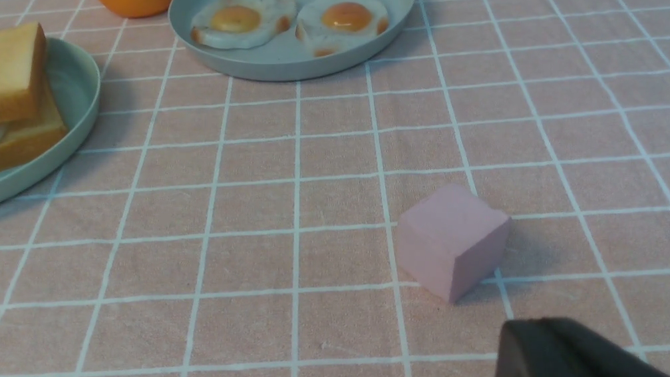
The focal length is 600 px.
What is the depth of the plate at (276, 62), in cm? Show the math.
Real size ≈ 17.7 cm
Opposite edges: (171, 24), (404, 24)
Size in pixels = 404 - 171 = 233 px
Distance from the camera = focal length × real size / size in pixels = 600 × 17.7 / 233 = 45.6 cm
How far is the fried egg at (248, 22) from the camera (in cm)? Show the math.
Real size ≈ 8.0 cm
Opposite edges: (192, 25), (294, 20)
Size in pixels = √((294 - 192)² + (25 - 20)²) = 102 px
Distance from the camera = focal length × real size / size in pixels = 600 × 8.0 / 102 = 47.1 cm
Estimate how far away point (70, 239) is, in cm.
32.8
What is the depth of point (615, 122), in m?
0.36
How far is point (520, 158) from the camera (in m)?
0.34
